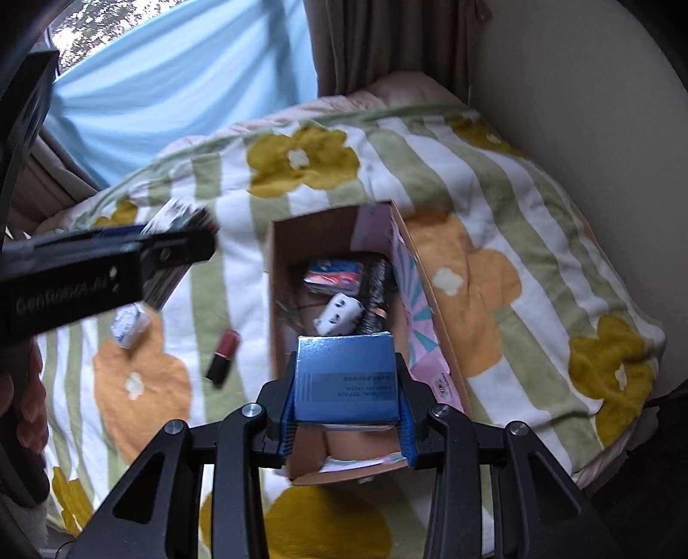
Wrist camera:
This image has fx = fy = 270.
Input: How much distance lies between the small blue box near <345, 379> and the striped floral blanket near <553, 344>, point to point?
[a] 8.2 inches
[b] 14.4 inches
Output: b
Input: Edge to edge, how wide is the small blue box near <345, 379>?
[a] 2.9 inches
[b] 5.7 inches
[c] 1.4 inches
[d] 11.4 inches
Output: c
Input: How far into the scene is the striped floral blanket near <553, 344>, counting from the camera?
[a] 38.3 inches
[b] 20.9 inches
[c] 11.4 inches
Output: c
